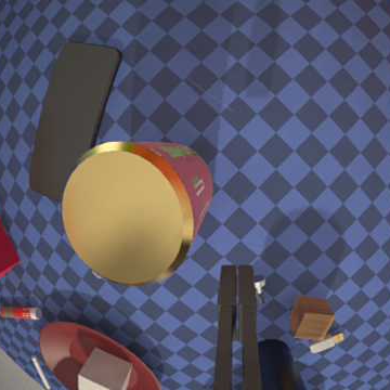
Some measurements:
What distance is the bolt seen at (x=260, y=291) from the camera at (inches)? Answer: Maybe 8.8 in.
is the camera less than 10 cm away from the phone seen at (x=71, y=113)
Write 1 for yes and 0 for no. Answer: 0
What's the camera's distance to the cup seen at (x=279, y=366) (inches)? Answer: 7.8 in.
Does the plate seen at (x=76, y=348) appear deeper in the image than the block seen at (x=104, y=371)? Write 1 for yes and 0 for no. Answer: 1
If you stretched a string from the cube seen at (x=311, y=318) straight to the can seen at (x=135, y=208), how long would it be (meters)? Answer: It's about 0.184 m.
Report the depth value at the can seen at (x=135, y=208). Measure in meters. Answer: I'd say 0.119 m.
